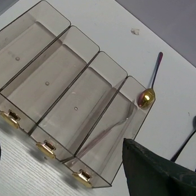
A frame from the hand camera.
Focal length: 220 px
Relative to the end effector, the pinkish fork at (101, 135) falls on the right.
The axial distance from the jaws to the pinkish fork at (101, 135) is 183 mm.
The gripper's remaining advance to be level with the bins at (62, 89) is 259 mm.
